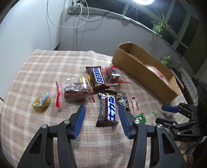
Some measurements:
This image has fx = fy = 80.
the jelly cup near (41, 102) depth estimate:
4.2 in
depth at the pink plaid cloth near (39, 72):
6.5 in
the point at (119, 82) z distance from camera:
7.0 in
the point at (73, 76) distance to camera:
7.4 in
